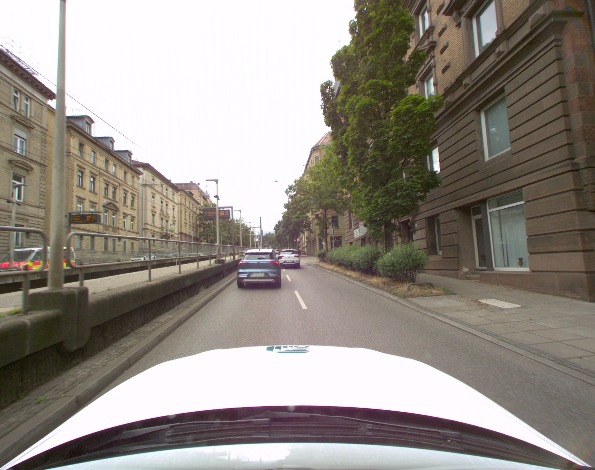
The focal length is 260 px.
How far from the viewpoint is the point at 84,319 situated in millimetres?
3099

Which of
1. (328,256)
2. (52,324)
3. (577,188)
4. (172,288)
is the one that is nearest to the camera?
(52,324)

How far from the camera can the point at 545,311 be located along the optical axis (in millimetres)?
5718

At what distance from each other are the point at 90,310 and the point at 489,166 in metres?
11.4

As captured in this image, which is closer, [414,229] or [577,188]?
[577,188]

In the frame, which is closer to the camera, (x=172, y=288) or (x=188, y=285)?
(x=172, y=288)

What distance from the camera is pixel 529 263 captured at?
775 cm

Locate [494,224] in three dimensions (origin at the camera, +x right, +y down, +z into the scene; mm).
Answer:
(6840, -339, 9609)

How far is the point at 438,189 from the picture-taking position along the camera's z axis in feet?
39.8

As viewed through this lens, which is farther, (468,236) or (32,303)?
(468,236)

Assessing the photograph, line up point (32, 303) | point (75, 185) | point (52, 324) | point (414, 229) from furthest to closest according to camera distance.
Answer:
point (75, 185)
point (414, 229)
point (32, 303)
point (52, 324)

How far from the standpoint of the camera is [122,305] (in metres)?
3.97

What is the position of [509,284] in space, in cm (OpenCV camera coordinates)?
(646, 150, 839)

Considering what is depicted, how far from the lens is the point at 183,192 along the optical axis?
205 ft

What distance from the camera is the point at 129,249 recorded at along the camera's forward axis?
37.6 meters

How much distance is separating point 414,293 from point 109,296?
7500mm

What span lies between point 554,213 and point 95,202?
3906cm

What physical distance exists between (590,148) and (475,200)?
10.6 ft

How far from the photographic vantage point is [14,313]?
2.58 metres

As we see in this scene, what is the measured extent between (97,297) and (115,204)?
3858 centimetres

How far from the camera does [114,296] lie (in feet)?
12.4

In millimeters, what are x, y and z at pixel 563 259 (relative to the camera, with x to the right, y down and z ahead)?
(6598, 625, 6898)

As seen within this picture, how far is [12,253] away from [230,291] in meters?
11.3
